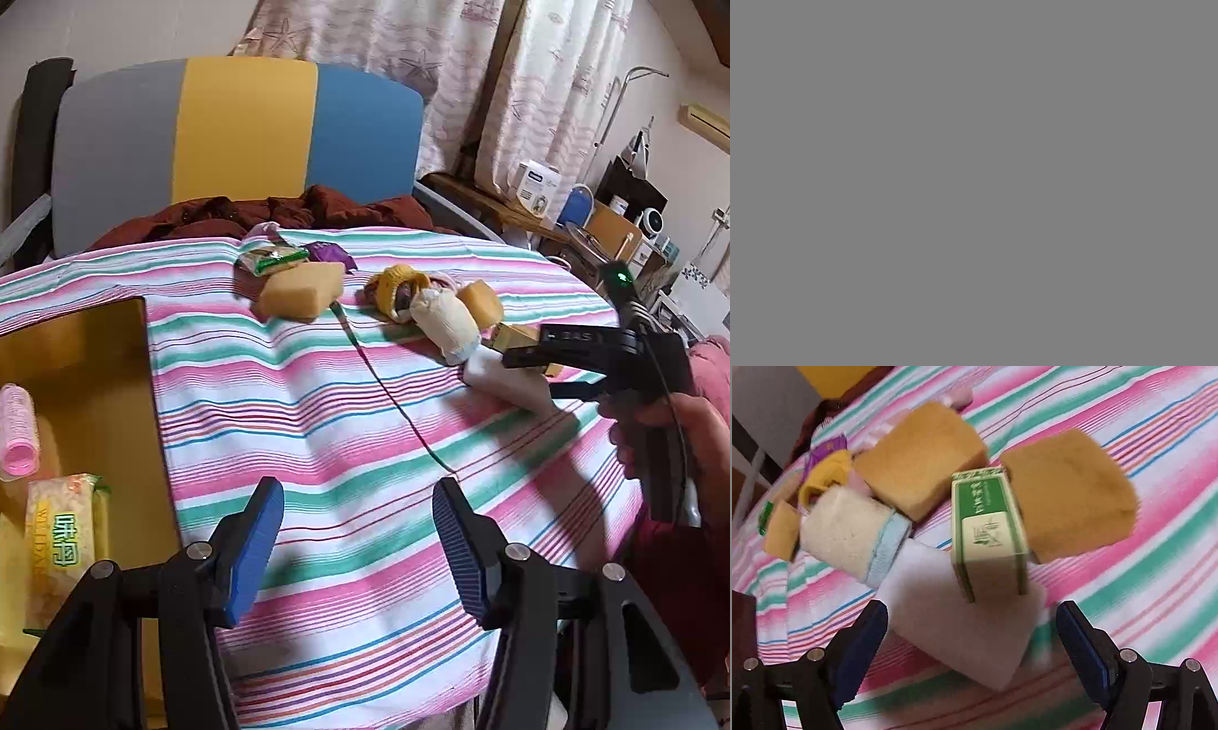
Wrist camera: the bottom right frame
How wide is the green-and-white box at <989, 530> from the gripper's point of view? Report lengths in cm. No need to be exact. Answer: 3cm
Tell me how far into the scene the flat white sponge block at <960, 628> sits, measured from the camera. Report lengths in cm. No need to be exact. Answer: 12cm
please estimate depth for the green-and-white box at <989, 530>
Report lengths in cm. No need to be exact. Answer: 10cm
